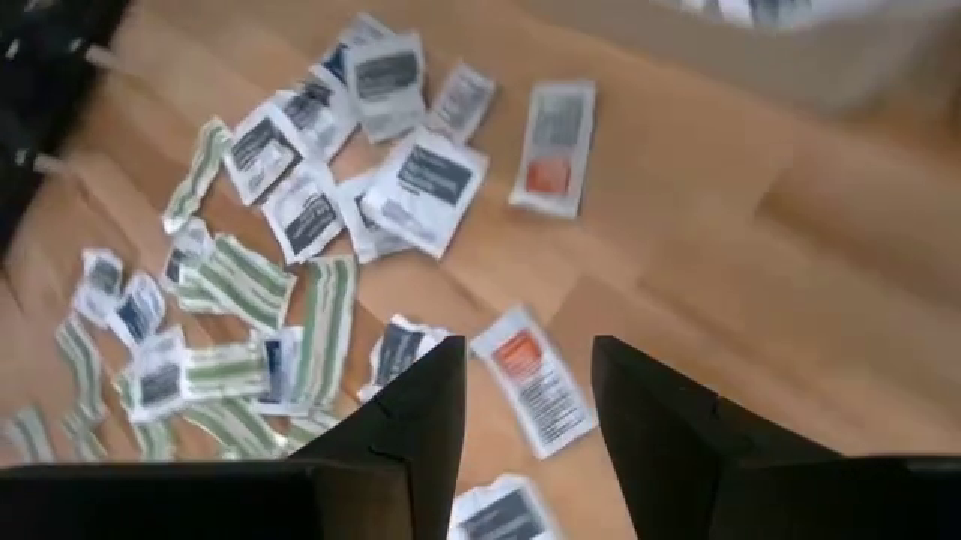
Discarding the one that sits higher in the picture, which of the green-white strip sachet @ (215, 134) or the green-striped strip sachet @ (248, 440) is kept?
The green-striped strip sachet
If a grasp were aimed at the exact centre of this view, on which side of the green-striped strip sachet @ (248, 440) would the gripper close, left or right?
Right
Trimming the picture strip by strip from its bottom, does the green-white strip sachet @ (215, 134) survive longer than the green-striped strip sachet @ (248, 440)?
Yes
